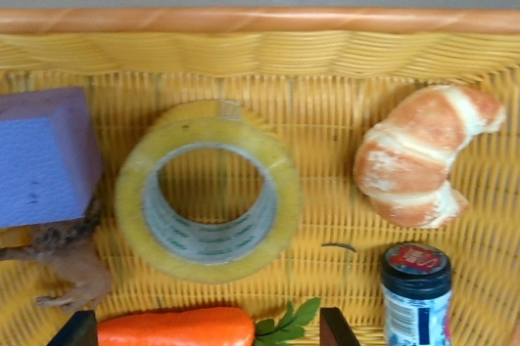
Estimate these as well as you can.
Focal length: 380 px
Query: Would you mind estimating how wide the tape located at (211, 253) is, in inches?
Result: ~4.3 in
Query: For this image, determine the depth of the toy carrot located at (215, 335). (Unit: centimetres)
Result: ~29.0 cm
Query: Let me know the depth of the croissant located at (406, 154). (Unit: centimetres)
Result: ~22.1 cm
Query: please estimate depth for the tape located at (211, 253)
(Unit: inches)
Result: ~9.9 in
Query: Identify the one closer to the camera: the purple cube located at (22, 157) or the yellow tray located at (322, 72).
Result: the purple cube
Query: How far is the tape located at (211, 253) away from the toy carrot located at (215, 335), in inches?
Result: ~3.2 in
